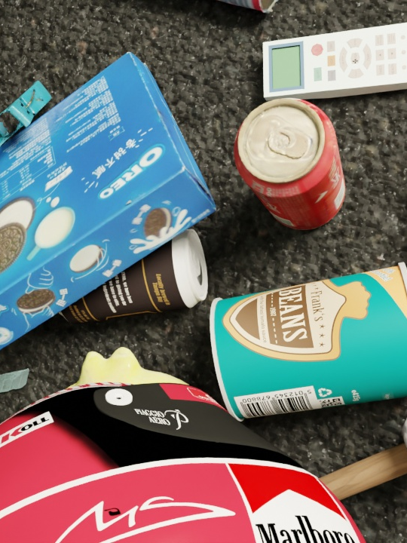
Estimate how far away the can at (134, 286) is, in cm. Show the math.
Edges: (65, 319), (198, 235)
True span ≈ 13.8 cm
Span in the image = √((198 - 65)² + (319 - 235)²) = 157 px
Focal length ≈ 690 px
Depth = focal length · true span / span in the image = 690 · 13.8 / 157 = 60.6 cm
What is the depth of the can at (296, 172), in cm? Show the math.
Edges: (292, 98), (292, 229)
True span ≈ 9.7 cm
Span in the image = 229 - 98 = 131 px
Depth = focal length · true span / span in the image = 690 · 9.7 / 131 = 51.1 cm
